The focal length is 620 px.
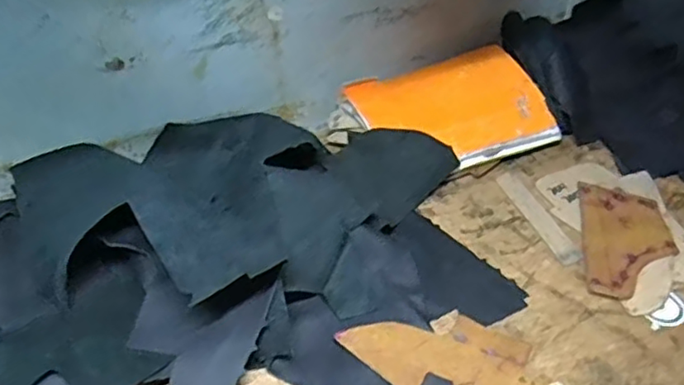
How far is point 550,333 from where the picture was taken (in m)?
0.472

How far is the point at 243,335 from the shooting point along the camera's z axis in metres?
0.424

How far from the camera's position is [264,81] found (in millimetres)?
619

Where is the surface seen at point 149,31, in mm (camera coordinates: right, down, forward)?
(-167, -140, 543)

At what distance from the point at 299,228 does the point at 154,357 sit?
0.134 meters

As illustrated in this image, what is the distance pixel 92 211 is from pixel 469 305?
294mm

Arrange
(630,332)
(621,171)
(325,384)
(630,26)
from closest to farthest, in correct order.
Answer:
(325,384) → (630,332) → (621,171) → (630,26)

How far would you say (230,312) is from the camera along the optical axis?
1.409 feet

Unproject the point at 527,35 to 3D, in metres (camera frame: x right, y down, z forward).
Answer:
(0.206, -0.174, 0.695)

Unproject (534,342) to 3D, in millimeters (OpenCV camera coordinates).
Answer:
(143, 112, 465)

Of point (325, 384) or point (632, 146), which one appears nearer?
point (325, 384)

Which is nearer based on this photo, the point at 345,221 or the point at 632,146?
the point at 345,221

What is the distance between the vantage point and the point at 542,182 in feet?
2.018

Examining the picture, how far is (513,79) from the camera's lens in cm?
66.7

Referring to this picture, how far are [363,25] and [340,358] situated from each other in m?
0.348

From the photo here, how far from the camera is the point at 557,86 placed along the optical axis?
658 mm

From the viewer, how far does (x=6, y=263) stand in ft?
1.504

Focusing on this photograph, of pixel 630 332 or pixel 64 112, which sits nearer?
pixel 630 332

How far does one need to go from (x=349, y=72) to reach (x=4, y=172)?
1.127 ft

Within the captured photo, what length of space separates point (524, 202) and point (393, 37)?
0.724ft

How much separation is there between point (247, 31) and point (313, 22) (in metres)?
0.066

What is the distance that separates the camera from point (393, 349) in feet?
1.464

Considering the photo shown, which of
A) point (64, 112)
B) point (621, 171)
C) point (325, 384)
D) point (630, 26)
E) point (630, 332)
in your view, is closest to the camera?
point (325, 384)
